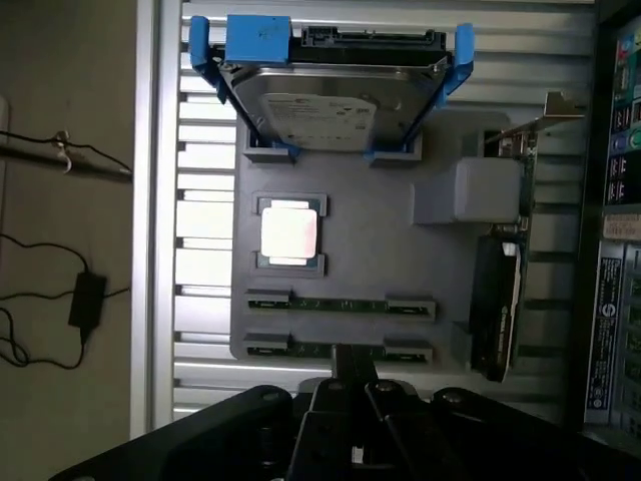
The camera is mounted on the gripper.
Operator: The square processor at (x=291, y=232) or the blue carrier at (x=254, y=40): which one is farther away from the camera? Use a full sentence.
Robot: Of the square processor at (x=291, y=232) and the blue carrier at (x=254, y=40), the one with the larger depth is the square processor.
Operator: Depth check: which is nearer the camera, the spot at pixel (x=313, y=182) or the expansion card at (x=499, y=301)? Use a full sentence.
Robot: Of the two, the spot at pixel (x=313, y=182) and the expansion card at (x=499, y=301), the one nearest the camera is the expansion card at (x=499, y=301).
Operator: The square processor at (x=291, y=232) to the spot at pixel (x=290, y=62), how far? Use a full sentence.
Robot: The Euclidean distance from the square processor at (x=291, y=232) to the spot at pixel (x=290, y=62) measures 15.4cm.
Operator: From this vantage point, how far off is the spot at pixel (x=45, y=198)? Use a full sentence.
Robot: Relative to the camera, the spot at pixel (x=45, y=198) sits at a depth of 117.7cm.
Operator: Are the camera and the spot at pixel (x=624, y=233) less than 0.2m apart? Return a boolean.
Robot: False
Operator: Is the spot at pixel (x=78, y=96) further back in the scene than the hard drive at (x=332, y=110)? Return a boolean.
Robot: True
